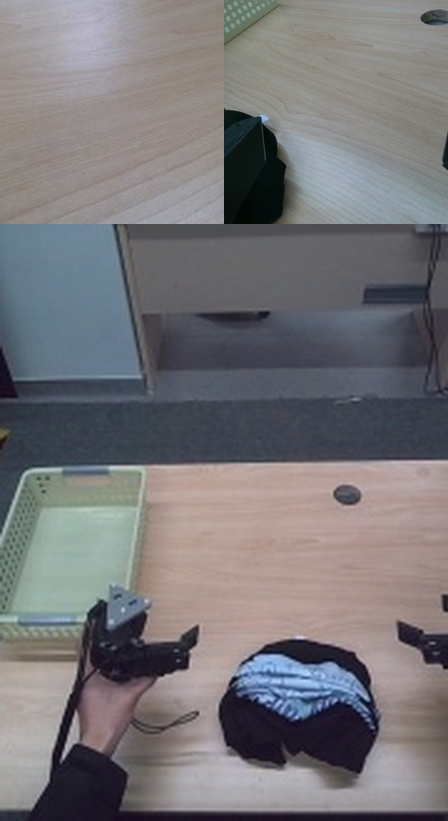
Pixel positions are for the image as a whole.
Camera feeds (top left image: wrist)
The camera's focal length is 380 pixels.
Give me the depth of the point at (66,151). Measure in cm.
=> 22.3
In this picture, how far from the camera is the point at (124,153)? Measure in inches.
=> 9.0
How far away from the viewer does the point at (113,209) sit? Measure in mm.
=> 202
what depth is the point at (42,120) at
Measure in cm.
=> 23.7
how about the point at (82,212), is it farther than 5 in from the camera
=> yes
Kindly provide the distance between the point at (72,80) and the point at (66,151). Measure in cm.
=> 6.2
